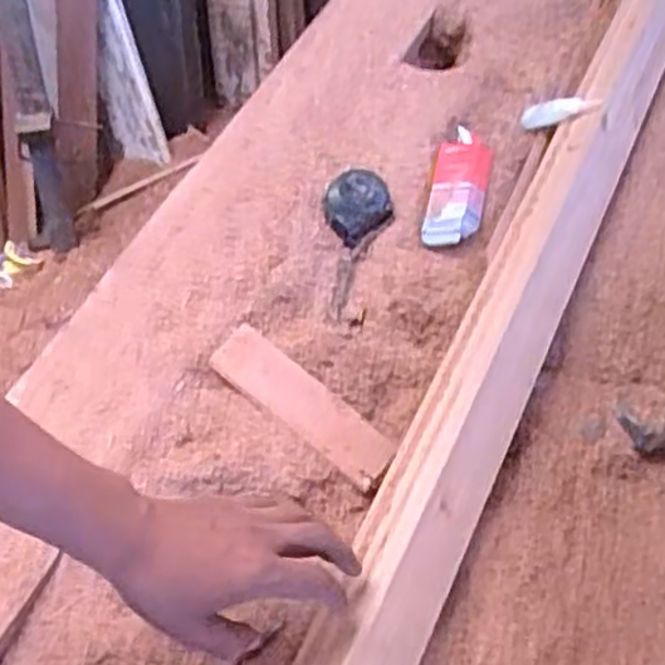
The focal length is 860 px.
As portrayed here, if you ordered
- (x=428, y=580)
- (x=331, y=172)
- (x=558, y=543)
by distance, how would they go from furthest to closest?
(x=331, y=172) → (x=558, y=543) → (x=428, y=580)

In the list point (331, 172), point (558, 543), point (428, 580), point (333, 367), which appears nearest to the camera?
point (428, 580)

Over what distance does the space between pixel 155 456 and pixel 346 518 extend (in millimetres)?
164

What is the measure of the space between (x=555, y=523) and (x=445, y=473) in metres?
0.13

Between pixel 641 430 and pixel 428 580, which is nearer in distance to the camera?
pixel 428 580

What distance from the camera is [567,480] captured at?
72.4cm

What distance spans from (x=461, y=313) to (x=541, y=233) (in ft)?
0.37

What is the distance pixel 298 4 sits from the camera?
1.99 m

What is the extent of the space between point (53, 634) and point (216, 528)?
8.38 inches

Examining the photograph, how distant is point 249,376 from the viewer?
2.484ft

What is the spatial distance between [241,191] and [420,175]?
0.613 feet

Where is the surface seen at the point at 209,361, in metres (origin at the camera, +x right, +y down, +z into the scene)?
(-0.110, 0.025, 0.765)

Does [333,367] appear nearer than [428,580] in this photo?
No

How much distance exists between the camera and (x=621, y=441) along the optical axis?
2.484 ft

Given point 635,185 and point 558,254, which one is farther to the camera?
point 635,185

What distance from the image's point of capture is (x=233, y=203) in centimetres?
87.3

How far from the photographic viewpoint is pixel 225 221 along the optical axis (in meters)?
0.86

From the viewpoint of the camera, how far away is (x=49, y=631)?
0.64 metres

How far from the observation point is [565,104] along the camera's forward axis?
0.94 metres

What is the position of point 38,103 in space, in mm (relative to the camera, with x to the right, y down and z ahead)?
(-575, -448, 1654)

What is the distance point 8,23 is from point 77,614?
134.5cm

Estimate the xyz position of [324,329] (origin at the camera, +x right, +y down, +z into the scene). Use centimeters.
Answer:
(-0.7, -0.3, 79.4)

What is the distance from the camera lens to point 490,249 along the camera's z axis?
82.8 cm
